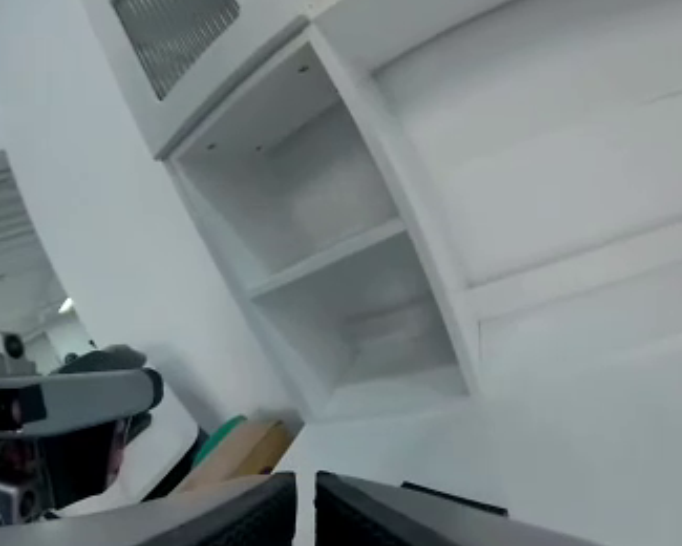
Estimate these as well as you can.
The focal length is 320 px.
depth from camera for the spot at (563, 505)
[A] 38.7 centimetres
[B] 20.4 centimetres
[B] 20.4 centimetres
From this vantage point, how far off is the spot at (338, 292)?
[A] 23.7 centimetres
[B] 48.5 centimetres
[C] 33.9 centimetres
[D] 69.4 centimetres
[D] 69.4 centimetres
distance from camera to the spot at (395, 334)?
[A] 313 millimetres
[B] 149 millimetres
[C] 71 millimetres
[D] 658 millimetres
[D] 658 millimetres
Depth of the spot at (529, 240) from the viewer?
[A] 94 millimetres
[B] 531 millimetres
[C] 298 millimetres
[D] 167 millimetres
[B] 531 millimetres
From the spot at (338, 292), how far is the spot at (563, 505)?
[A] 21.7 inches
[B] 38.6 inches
[A] 21.7 inches
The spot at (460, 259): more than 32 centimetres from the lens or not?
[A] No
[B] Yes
[B] Yes
